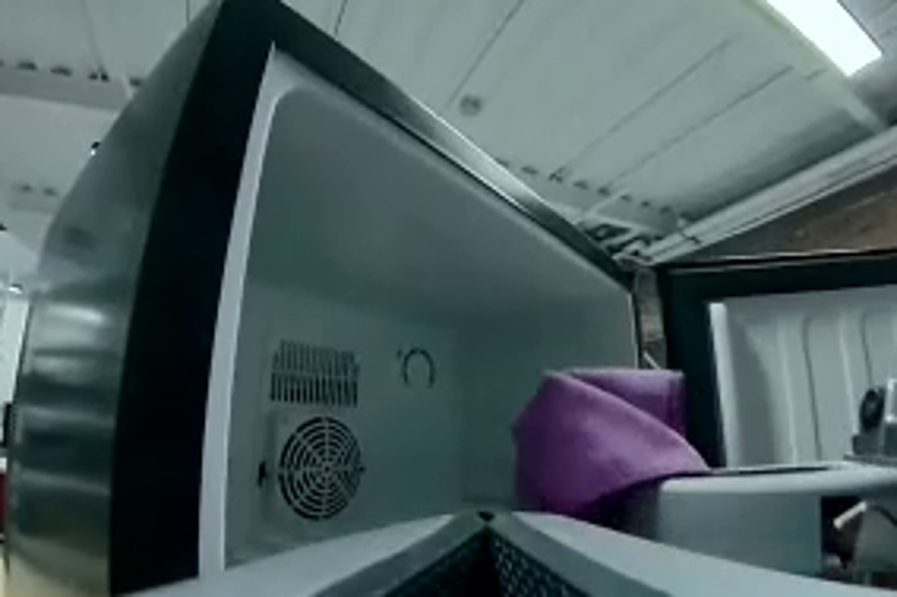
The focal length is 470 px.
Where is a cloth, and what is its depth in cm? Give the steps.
Pixel: (601, 434)
Edges: (516, 448), (693, 448)
Size in the image = 693 - 516 = 177 px
Physical size: about 7.3 cm
Distance = focal length * physical size / size in the image = 470 * 7.3 / 177 = 19.4 cm
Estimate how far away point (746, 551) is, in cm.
13.2
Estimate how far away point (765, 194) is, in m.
2.89
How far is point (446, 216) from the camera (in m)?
0.26
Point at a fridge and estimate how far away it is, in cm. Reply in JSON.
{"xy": [263, 405], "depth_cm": 33.8}
